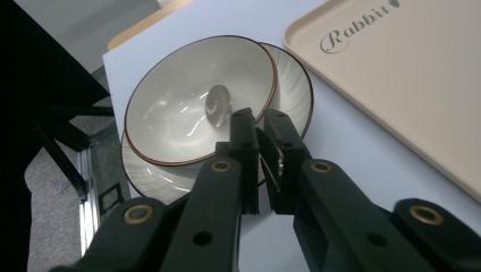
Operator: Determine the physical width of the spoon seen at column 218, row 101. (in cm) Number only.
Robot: 2.2
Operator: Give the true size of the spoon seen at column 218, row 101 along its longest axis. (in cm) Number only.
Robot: 3.5
